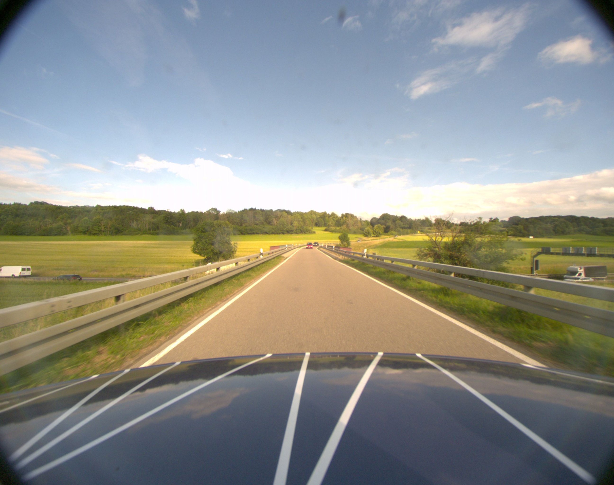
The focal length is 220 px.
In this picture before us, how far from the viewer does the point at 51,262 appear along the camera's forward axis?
6774 centimetres

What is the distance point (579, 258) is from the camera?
4191 cm

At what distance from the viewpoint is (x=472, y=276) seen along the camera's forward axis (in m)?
16.4

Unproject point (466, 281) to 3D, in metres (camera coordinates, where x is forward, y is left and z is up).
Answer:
(16.67, -12.22, -2.80)

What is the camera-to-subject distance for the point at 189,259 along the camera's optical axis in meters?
75.4

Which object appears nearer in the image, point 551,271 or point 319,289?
point 319,289

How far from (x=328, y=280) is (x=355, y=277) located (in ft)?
6.89

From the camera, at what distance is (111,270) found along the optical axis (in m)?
52.1

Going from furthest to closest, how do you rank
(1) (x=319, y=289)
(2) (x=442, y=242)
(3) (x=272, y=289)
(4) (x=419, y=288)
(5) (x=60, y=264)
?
(5) (x=60, y=264) → (2) (x=442, y=242) → (1) (x=319, y=289) → (3) (x=272, y=289) → (4) (x=419, y=288)

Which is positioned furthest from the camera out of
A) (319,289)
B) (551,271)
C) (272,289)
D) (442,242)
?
(551,271)

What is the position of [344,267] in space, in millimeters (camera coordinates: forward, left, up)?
(18377, -3106, -1929)

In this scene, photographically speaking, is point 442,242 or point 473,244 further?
point 442,242

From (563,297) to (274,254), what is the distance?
118ft

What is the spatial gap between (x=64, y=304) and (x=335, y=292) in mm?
32714

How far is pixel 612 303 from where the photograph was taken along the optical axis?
24003 mm

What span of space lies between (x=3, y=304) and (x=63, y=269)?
137 feet

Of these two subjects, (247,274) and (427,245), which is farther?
(427,245)

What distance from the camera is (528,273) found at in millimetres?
53265

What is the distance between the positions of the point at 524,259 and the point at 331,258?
19.6 metres

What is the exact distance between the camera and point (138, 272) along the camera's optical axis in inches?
2021

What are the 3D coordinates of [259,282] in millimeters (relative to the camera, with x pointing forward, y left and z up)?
(9493, 2136, -1661)

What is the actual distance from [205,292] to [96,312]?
2.86m

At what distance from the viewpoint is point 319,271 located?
16273 mm
